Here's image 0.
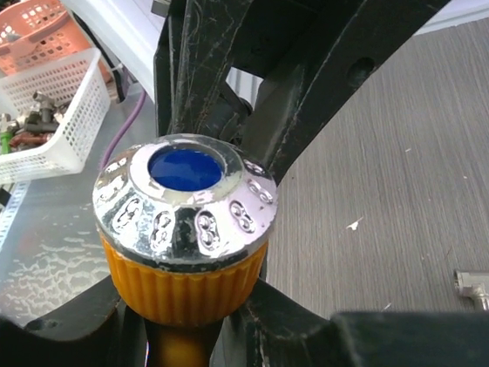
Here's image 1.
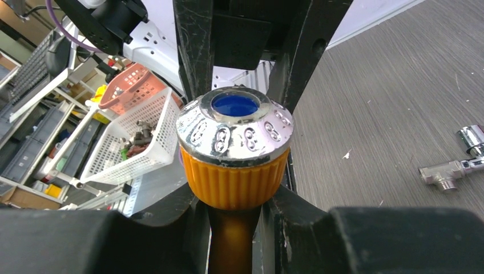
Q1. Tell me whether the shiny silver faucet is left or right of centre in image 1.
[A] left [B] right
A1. B

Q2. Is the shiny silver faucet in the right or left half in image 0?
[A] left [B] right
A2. B

